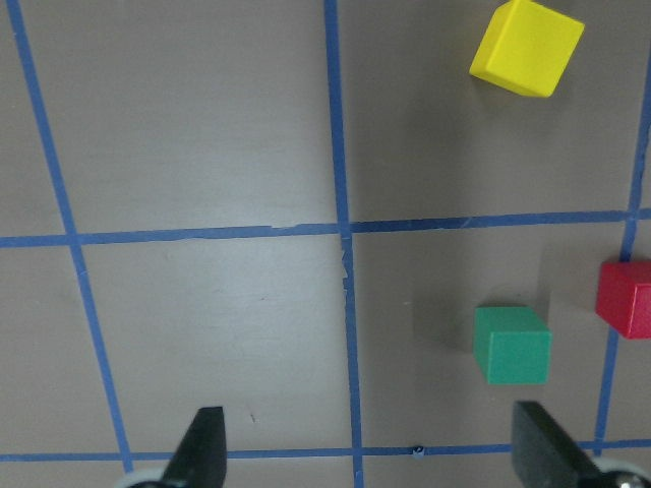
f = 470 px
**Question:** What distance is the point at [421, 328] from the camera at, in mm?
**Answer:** It's 435 millimeters away.

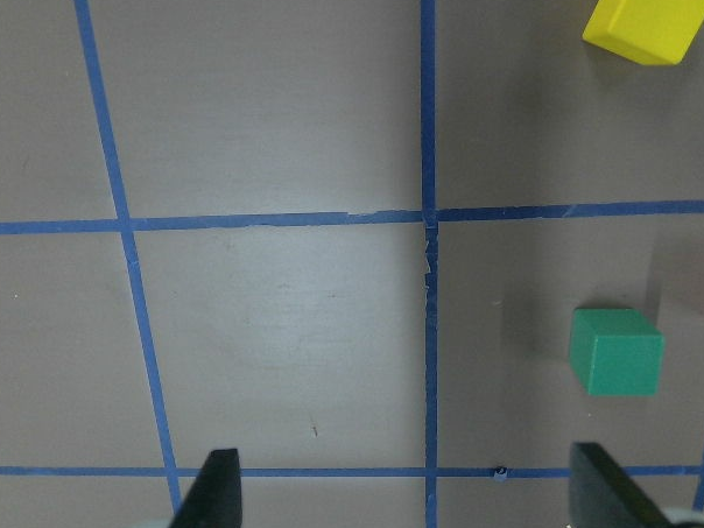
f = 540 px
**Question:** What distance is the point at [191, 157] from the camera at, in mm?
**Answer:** It's 410 millimeters away.

